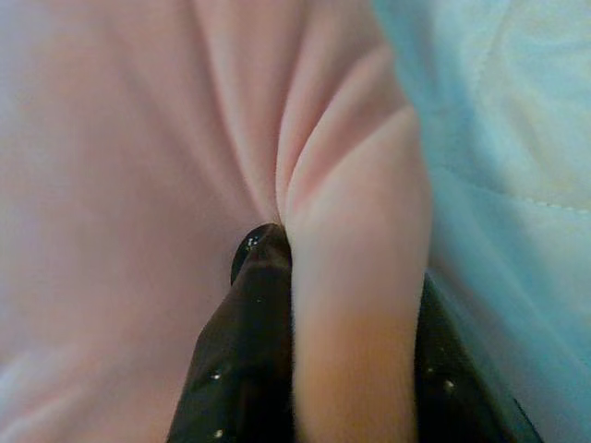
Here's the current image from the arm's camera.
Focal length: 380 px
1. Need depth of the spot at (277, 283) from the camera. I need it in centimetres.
6.4
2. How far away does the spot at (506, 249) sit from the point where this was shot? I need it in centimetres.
10.3
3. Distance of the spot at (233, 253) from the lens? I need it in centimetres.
9.7
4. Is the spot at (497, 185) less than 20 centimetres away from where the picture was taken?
Yes
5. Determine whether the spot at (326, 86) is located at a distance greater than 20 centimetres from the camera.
No
